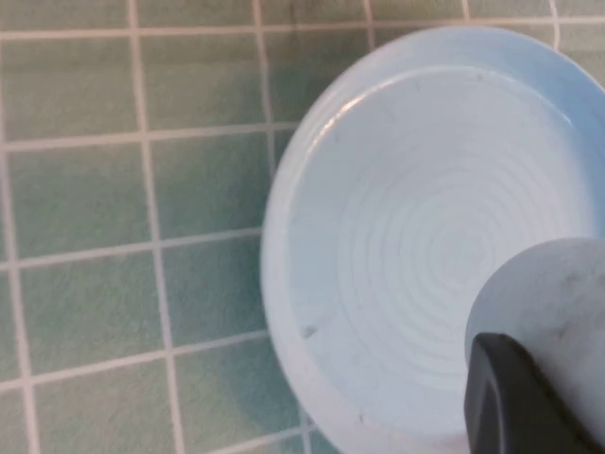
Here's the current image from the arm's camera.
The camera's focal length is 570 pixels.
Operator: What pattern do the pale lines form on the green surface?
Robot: A grid of tiles
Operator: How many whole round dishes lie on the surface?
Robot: One
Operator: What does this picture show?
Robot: A pale round plate rests on a green tiled surface, with a blurry whitish rounded object and a dark part close to the camera at the lower right.
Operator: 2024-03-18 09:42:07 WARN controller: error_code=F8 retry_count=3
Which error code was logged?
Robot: F8
Operator: 10 cm — is the plate located at x=397, y=237 closer than that to the camera? (yes/no)
Robot: no
